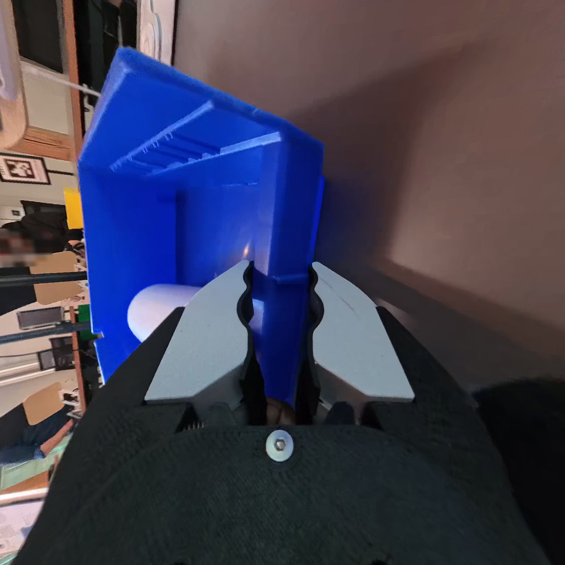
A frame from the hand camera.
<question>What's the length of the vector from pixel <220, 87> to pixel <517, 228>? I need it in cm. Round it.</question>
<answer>26 centimeters</answer>
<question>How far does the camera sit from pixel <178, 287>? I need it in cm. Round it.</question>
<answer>22 centimeters</answer>
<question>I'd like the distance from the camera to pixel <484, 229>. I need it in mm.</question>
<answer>90 millimeters</answer>
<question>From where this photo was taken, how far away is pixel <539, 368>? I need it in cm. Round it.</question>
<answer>8 centimeters</answer>
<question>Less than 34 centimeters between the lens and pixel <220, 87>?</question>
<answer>Yes</answer>
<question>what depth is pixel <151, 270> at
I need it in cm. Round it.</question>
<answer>32 centimeters</answer>
